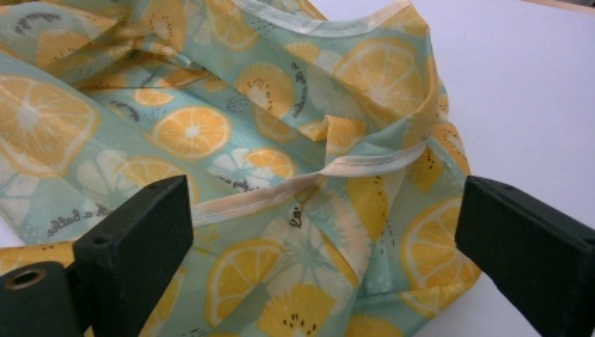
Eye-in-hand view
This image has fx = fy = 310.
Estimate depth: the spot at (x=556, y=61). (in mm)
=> Roughly 264 mm from the viewpoint.
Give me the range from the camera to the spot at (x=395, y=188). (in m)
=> The spot at (x=395, y=188) sits about 0.124 m away.
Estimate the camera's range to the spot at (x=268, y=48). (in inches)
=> Somewhere near 6.9 in.
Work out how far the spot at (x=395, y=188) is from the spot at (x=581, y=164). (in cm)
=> 16.0 cm or so.
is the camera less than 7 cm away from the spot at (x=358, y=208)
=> no
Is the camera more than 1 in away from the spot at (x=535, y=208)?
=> yes
